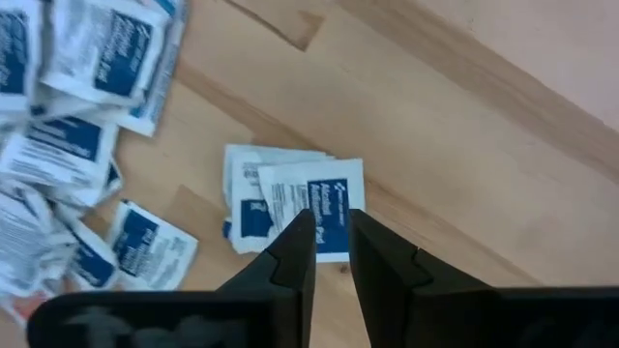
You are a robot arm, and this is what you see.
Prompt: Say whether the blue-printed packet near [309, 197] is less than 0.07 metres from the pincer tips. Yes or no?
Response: yes

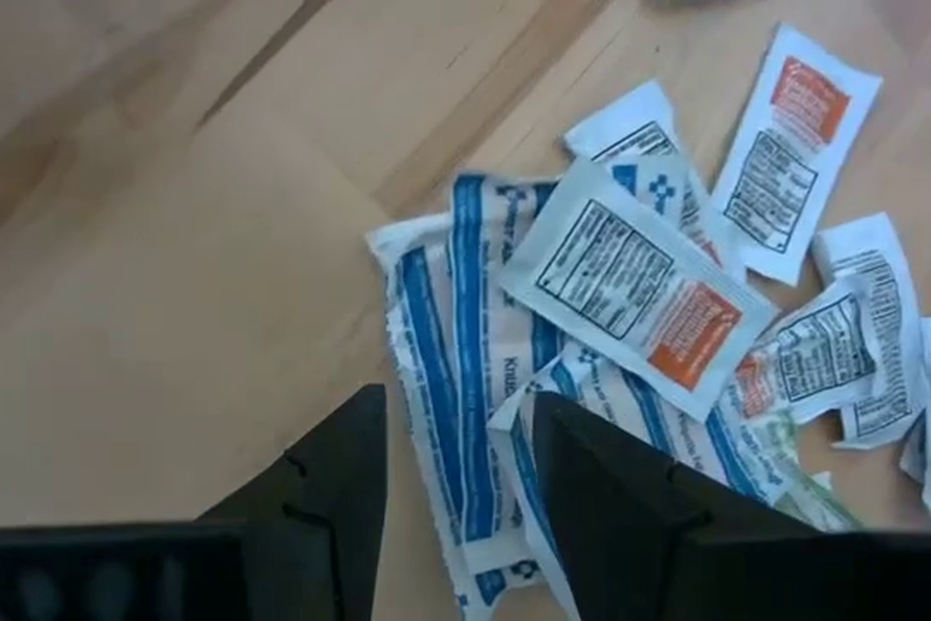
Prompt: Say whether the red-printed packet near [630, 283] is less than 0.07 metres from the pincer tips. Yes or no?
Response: yes

